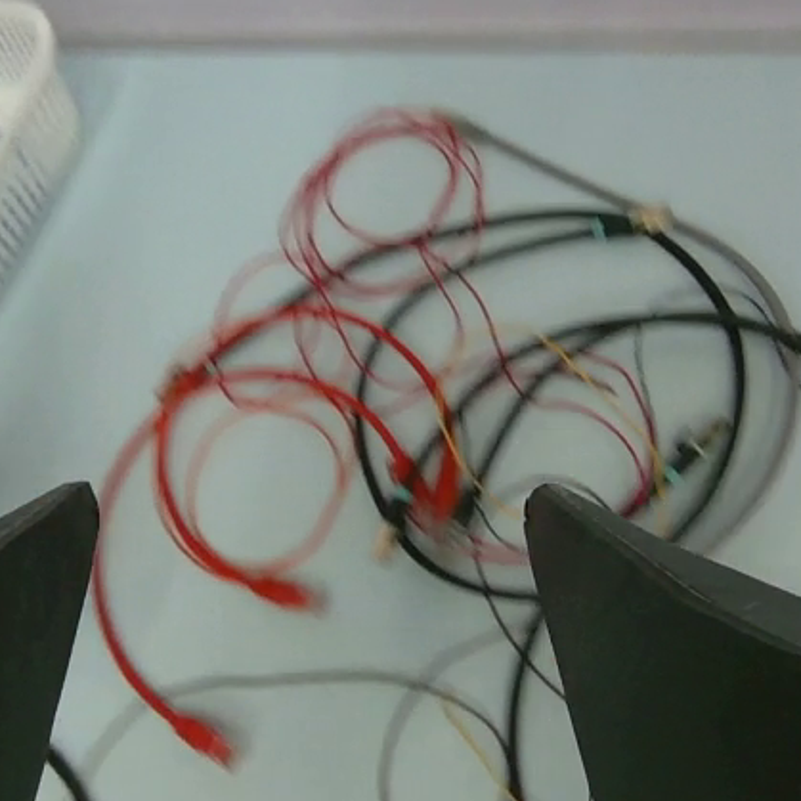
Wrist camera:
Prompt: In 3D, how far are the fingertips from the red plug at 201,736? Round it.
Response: About 30cm.

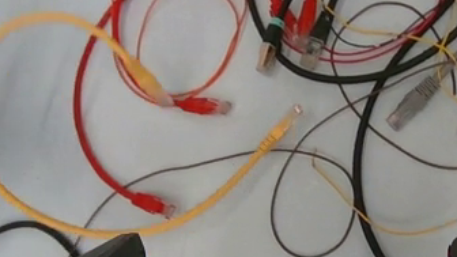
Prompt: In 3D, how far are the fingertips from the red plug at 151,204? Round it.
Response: About 28cm.

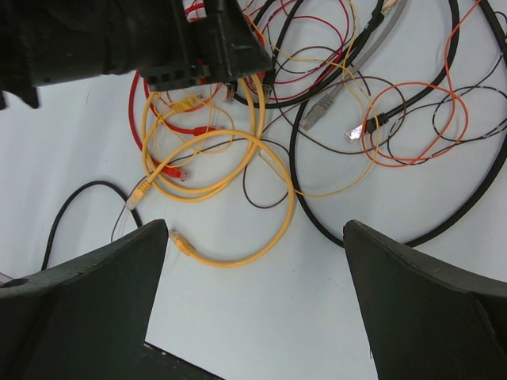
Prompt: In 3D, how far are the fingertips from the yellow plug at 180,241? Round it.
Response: About 25cm.

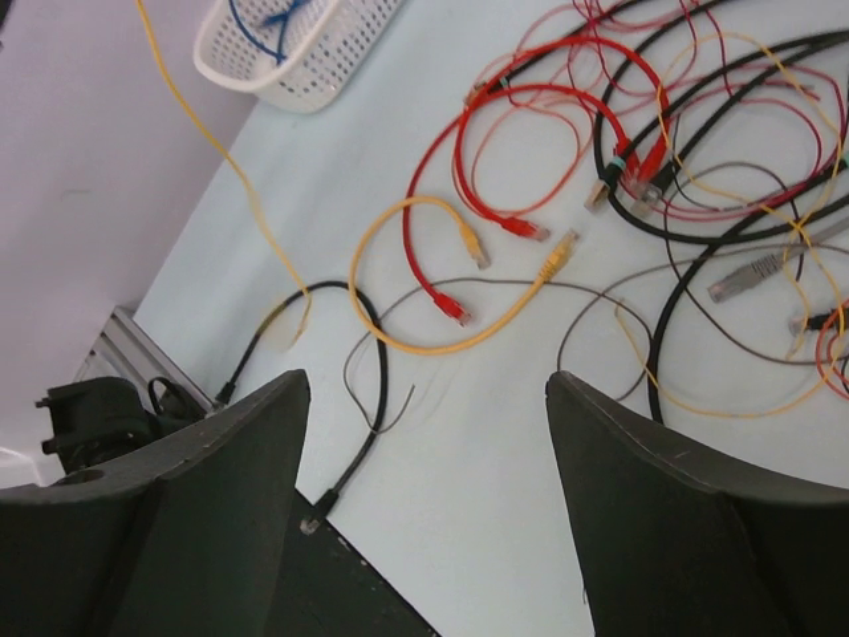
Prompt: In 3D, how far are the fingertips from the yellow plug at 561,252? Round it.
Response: About 27cm.

